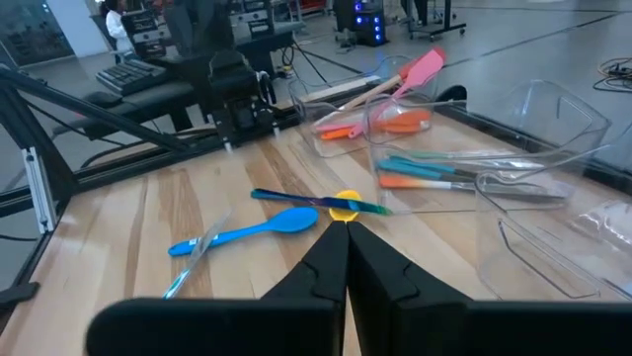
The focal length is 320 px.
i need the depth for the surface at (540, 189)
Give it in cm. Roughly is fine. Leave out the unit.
42
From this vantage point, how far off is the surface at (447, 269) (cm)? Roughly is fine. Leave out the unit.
34
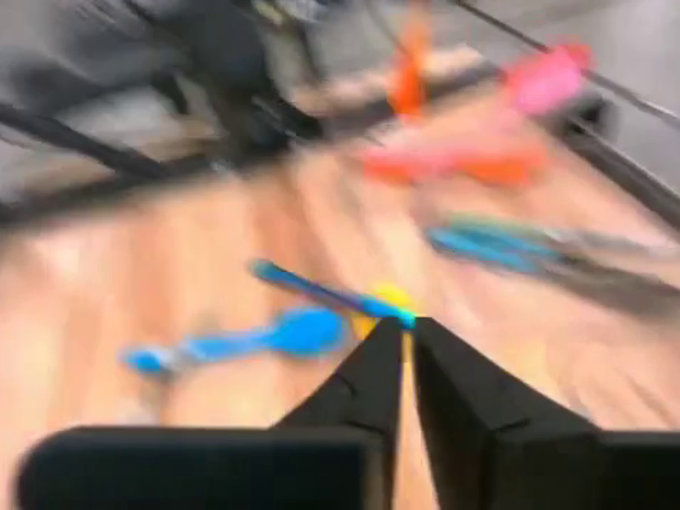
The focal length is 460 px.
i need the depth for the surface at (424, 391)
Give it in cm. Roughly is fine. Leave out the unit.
9
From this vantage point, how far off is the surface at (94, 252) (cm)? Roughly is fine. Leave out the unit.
57
